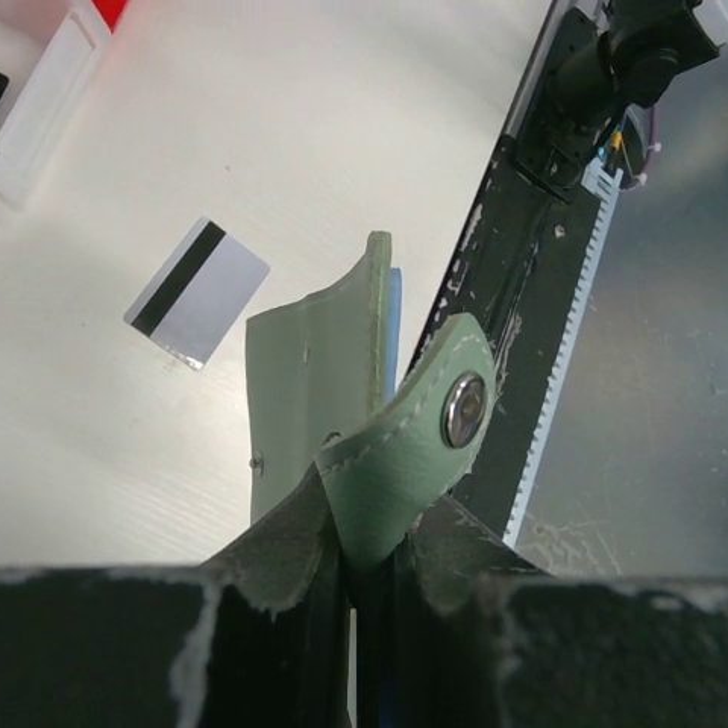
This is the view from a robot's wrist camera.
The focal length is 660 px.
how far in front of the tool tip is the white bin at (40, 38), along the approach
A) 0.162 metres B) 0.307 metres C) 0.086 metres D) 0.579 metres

B) 0.307 metres

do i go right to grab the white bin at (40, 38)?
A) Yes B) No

B) No

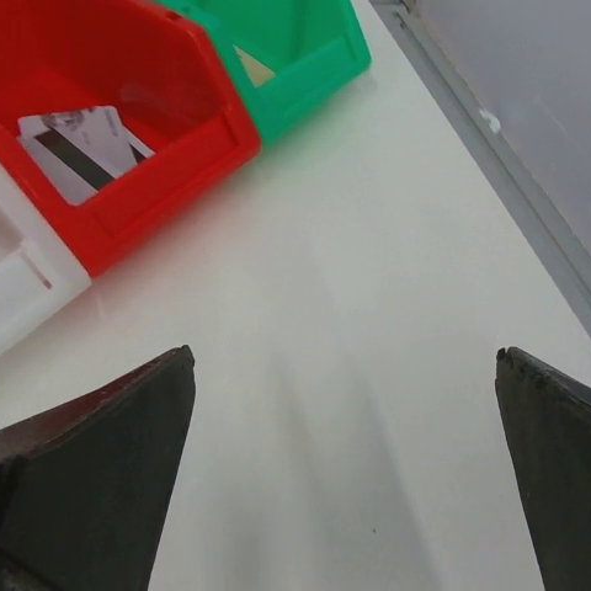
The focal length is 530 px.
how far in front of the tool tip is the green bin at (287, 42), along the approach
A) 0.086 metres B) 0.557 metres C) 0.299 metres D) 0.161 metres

C) 0.299 metres

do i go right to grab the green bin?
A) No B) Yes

A) No

